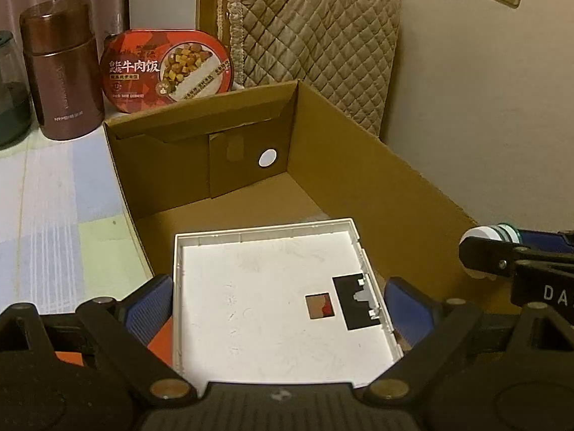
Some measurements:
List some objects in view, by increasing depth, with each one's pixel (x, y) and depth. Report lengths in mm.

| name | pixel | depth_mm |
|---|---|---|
| cardboard box | [280, 154] | 450 |
| red food package | [141, 70] | 516 |

